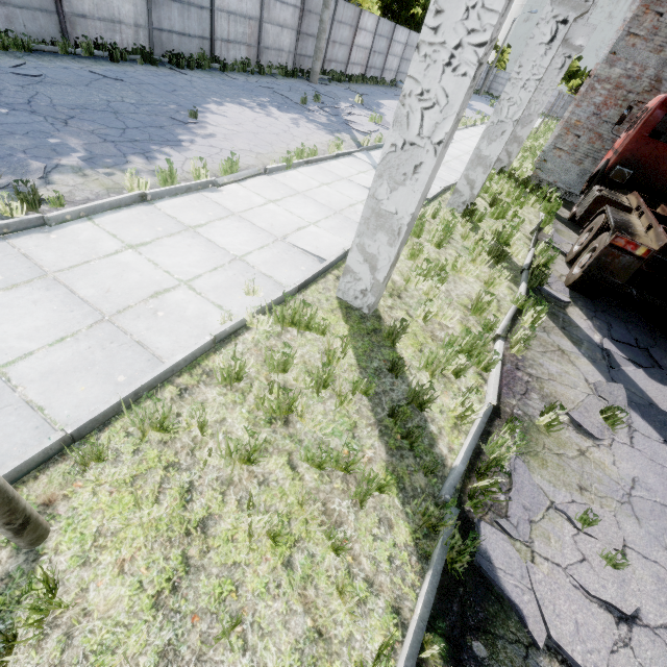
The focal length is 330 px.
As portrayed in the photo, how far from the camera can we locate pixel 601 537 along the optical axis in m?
3.22

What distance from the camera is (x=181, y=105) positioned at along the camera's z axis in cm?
970

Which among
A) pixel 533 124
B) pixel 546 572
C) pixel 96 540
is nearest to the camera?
pixel 96 540

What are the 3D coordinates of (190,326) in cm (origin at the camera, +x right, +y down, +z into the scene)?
(-165, -8, 385)

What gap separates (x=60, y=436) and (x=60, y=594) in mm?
1047

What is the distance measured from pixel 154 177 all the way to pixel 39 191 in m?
1.79

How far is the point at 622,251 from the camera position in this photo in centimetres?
616

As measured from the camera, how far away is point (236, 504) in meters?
2.66

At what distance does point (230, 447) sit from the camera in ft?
9.75

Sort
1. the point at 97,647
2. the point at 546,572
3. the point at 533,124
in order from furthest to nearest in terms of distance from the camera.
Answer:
the point at 533,124 > the point at 546,572 > the point at 97,647

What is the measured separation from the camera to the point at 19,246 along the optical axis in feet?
13.3

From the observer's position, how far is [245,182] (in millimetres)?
7031

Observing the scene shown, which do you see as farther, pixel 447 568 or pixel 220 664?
pixel 447 568

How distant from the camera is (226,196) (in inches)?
251

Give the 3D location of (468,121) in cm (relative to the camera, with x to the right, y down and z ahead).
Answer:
(940, -1477, 2322)

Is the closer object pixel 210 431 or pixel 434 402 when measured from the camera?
pixel 210 431

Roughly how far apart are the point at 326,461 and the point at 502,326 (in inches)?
152

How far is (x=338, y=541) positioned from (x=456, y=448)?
5.59 feet

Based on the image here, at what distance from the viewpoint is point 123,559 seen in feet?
7.39

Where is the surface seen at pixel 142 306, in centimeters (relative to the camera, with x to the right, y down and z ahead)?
(-222, -31, 388)

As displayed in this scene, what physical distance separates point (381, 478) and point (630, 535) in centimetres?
272

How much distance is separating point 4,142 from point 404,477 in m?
8.26

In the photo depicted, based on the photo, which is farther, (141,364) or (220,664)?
(141,364)
